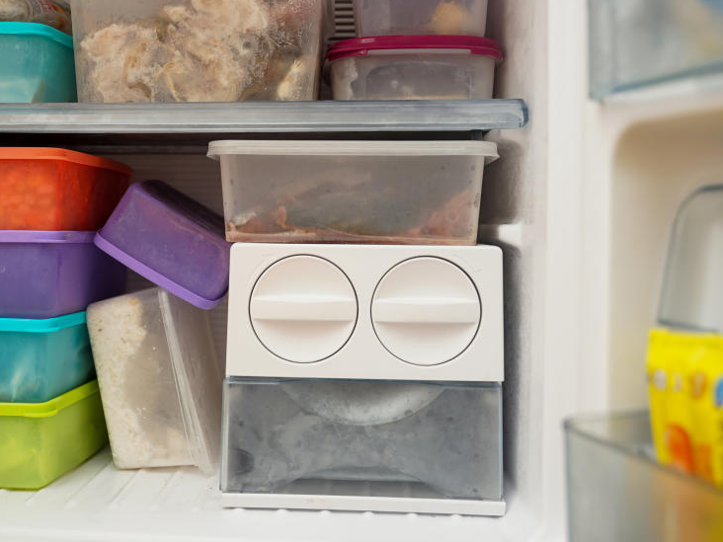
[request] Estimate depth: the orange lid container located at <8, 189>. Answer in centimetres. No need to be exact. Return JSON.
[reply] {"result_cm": 72}
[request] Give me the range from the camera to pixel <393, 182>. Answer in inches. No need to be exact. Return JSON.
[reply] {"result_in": 27}
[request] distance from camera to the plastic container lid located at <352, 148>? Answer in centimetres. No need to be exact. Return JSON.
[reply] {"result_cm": 68}
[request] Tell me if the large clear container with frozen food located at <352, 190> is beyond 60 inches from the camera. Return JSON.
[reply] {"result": false}
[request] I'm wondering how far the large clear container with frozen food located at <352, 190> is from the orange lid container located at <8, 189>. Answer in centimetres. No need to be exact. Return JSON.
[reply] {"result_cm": 26}
